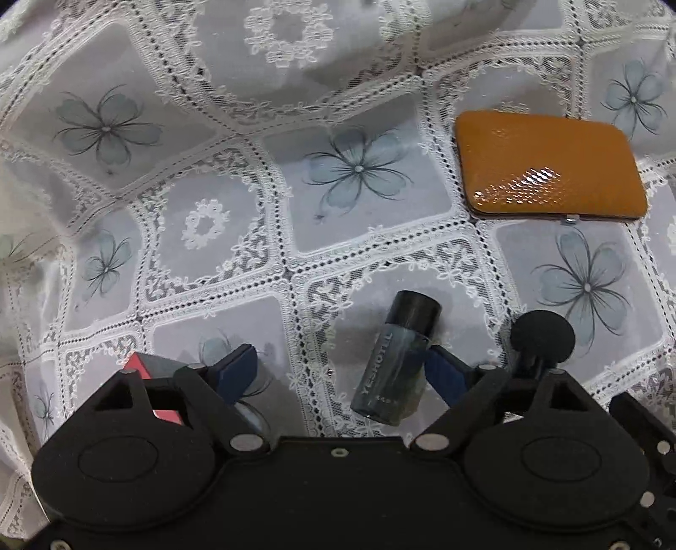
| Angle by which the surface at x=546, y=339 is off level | 18° |
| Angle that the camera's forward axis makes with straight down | 22° |
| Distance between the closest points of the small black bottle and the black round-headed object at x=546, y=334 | 39 millimetres |
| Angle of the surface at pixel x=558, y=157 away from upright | 80° |
